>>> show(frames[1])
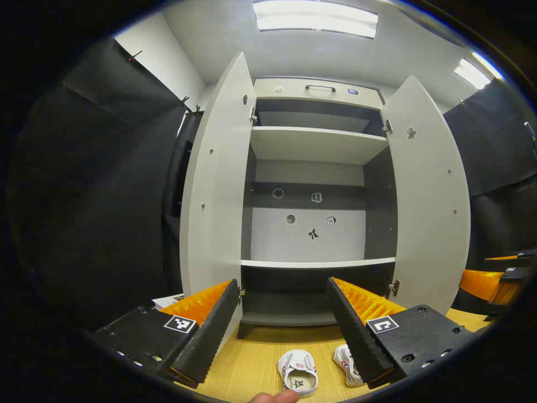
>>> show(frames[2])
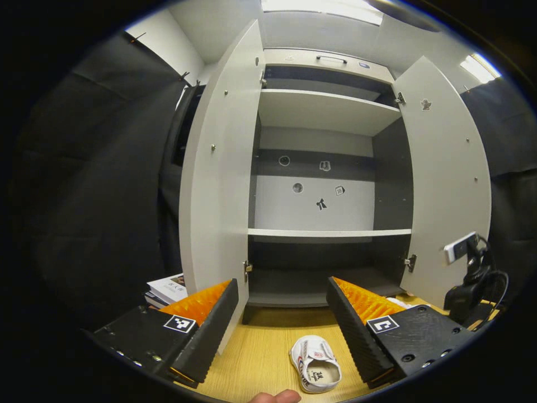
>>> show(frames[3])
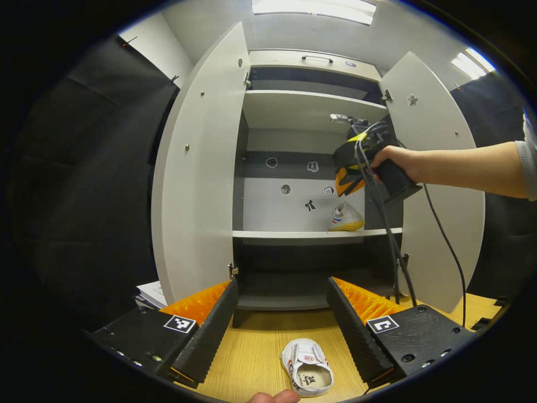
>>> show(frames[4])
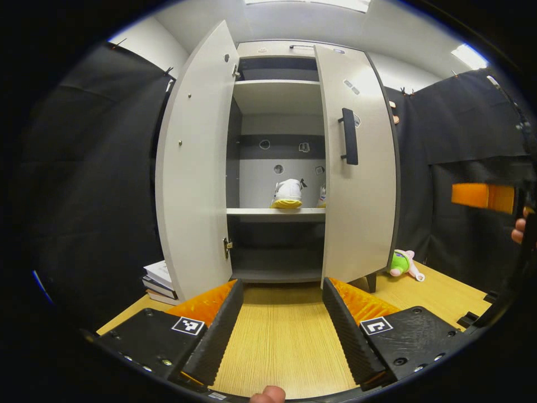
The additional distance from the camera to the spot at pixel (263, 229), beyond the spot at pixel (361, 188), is 35.3 cm.
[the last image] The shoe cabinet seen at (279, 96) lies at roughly 54.3 cm from the camera.
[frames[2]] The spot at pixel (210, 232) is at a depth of 19.4 cm.
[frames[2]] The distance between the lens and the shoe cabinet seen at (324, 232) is 37.9 cm.
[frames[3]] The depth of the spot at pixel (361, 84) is 45.3 cm.
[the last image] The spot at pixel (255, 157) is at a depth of 73.1 cm.
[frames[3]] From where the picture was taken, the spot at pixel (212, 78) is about 20.2 cm away.
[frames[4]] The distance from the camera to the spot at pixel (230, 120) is 52.3 cm.
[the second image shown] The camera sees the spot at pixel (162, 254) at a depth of 80.8 cm.
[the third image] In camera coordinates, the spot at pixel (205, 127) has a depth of 23.2 cm.
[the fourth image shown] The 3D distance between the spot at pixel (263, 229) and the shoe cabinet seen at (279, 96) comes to 61.7 cm.
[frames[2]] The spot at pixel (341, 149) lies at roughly 58.5 cm from the camera.
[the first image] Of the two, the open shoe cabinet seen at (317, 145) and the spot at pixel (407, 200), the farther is the open shoe cabinet seen at (317, 145).
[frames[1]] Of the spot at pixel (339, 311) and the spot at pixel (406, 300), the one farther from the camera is the spot at pixel (406, 300).
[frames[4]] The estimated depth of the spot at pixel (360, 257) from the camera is 44.5 cm.
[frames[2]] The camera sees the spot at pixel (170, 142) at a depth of 88.7 cm.
